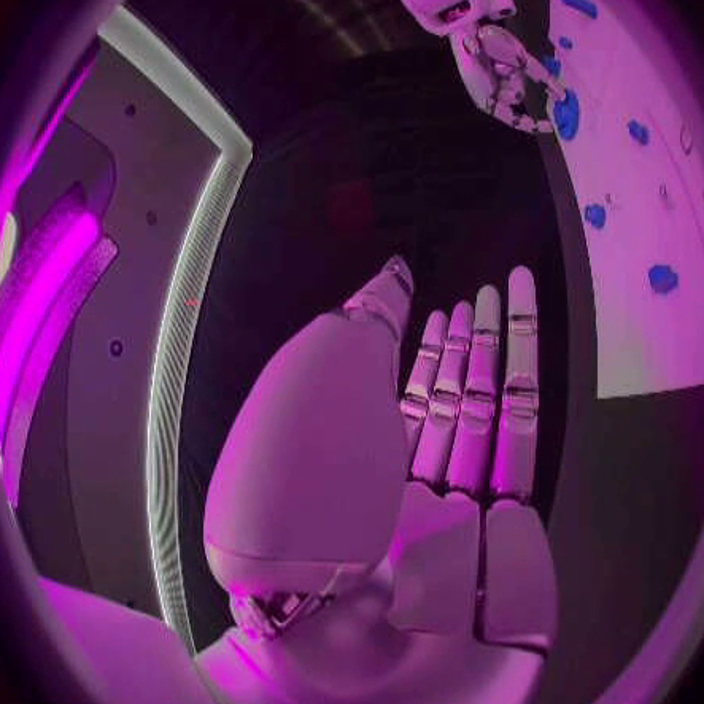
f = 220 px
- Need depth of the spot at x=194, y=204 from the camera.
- 121.3 cm.
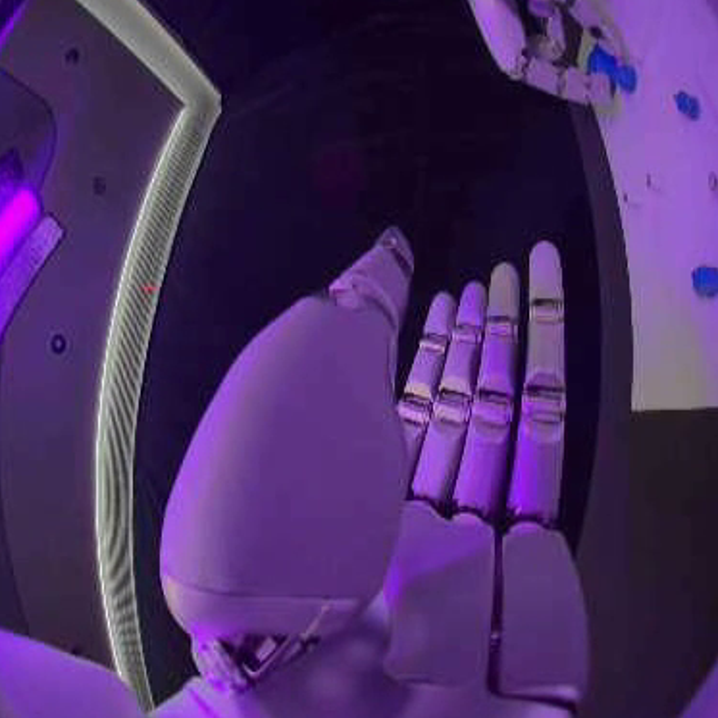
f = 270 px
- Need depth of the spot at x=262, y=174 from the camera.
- 94.4 cm.
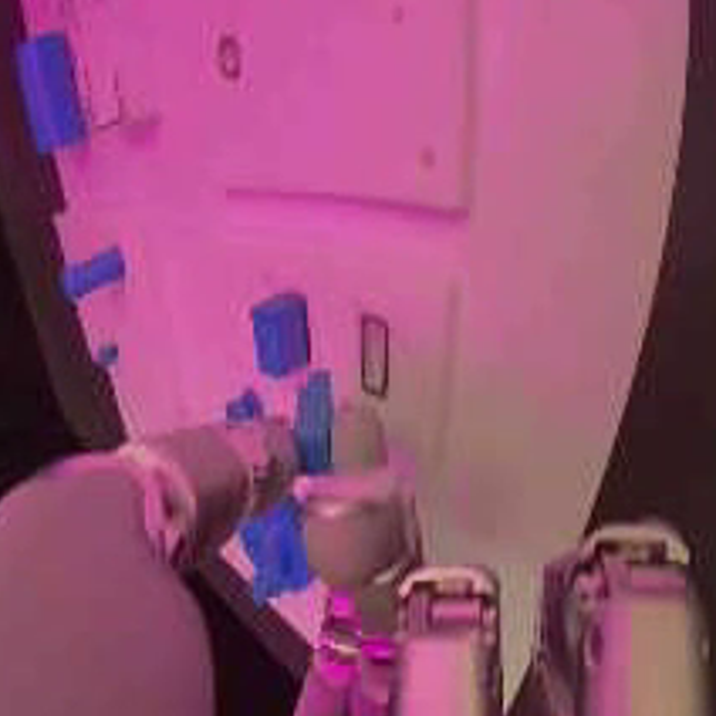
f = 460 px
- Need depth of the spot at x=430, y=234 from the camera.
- 13.7 cm.
